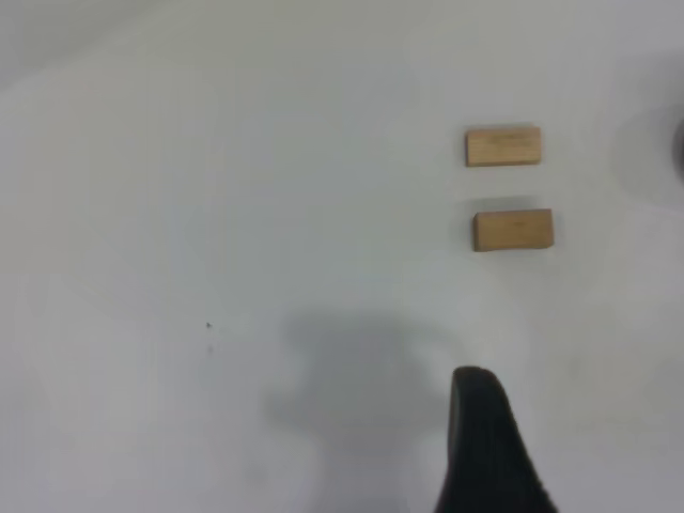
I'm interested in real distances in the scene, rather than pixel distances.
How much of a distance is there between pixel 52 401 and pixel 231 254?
7.98 inches

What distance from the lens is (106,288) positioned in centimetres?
59.6

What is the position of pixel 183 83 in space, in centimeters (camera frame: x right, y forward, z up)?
(-15.5, 61.7, 16.9)

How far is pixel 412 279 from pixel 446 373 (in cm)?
8.7

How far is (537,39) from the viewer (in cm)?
59.9

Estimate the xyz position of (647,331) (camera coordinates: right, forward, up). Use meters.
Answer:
(0.251, 0.557, -0.057)

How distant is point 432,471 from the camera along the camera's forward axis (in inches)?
21.78

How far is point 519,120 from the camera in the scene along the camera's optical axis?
1.935 ft

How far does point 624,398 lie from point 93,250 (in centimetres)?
48.2

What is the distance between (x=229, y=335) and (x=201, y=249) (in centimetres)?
8.2

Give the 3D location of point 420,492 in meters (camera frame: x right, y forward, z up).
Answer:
(0.060, 0.552, -0.191)

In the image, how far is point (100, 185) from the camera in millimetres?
609

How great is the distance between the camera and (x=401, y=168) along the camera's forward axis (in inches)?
23.30

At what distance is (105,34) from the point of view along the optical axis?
2.061 ft

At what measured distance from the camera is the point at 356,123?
600mm

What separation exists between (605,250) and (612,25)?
0.677 ft

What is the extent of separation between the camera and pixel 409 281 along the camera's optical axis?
0.577m

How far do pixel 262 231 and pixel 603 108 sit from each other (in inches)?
12.71
